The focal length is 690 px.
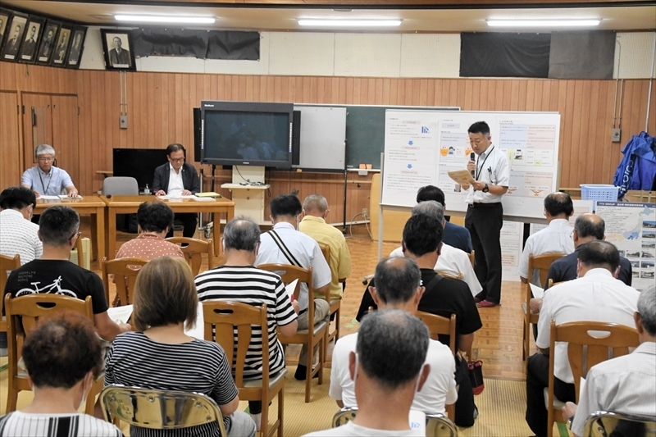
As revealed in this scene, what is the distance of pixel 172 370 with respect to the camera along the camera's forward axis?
240 centimetres

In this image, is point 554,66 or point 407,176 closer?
point 407,176

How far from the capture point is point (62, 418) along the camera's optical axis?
1.77m

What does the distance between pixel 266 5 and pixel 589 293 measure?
253 inches

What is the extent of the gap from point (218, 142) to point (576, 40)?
551 centimetres

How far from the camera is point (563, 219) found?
520 centimetres

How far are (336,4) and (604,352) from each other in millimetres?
6521

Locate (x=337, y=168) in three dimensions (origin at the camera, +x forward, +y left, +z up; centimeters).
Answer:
(1062, -15, 77)

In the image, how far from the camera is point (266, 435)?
349cm

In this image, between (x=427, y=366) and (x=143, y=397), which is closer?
(x=427, y=366)

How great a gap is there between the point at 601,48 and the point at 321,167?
4473mm

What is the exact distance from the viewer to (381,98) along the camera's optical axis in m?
10.8

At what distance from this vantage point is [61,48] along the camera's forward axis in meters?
10.5

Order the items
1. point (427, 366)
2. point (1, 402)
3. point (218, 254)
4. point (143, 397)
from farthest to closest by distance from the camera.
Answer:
point (218, 254) → point (1, 402) → point (143, 397) → point (427, 366)

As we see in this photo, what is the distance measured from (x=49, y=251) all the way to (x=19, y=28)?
276 inches

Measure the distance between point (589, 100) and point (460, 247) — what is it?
19.7 feet

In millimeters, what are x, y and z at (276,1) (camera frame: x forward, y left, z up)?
(8523, 634, 2690)

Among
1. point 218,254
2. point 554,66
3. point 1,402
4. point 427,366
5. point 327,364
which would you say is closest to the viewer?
point 427,366

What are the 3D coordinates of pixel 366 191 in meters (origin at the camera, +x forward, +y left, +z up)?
(10.88, -0.62, 0.43)

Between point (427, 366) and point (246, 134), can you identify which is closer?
point (427, 366)

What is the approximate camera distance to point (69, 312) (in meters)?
1.97

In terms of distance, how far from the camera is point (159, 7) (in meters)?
8.84

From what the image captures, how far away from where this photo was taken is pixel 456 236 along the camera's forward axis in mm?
5305
